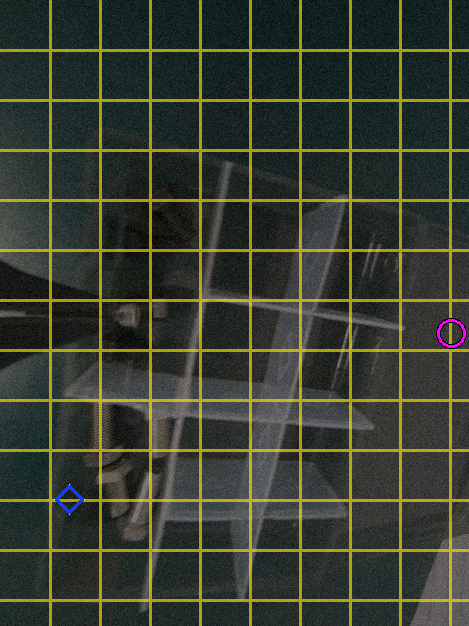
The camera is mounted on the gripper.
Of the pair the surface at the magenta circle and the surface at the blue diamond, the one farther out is the surface at the magenta circle.
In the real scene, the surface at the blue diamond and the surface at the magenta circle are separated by 33 cm, point to point.
